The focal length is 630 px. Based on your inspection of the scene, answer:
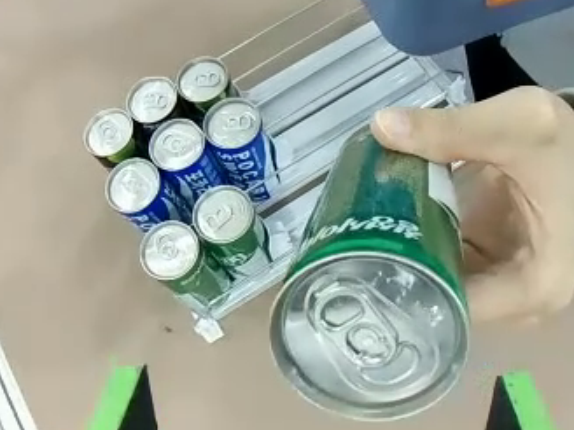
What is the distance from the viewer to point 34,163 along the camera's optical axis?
2.415 ft

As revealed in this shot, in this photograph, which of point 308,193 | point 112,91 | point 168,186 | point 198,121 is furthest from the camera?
point 112,91

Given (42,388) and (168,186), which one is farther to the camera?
(42,388)

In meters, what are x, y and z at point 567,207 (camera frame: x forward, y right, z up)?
(0.251, 0.120, 0.003)

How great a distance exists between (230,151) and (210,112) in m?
0.041

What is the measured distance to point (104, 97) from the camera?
29.64 inches

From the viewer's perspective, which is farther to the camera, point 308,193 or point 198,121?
point 308,193

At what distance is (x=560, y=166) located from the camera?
0.248 meters

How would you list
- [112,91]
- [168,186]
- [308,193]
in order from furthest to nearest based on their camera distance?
[112,91]
[308,193]
[168,186]

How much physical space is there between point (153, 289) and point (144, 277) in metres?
0.017

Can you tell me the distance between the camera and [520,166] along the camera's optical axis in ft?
0.814

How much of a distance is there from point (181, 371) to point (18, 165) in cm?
33.8

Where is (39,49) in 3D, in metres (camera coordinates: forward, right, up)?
(0.798, -0.341, 0.225)

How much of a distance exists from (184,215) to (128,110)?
117mm

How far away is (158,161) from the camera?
54.6 centimetres

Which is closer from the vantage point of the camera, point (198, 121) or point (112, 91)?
point (198, 121)

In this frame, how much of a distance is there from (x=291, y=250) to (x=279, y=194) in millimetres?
65

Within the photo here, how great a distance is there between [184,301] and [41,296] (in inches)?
7.91

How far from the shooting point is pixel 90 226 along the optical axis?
27.35 inches

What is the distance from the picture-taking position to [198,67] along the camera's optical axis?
0.600 meters

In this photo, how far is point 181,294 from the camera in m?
0.556

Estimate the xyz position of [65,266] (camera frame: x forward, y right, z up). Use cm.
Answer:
(68.2, -25.1, -5.8)

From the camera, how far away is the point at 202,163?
0.553 m
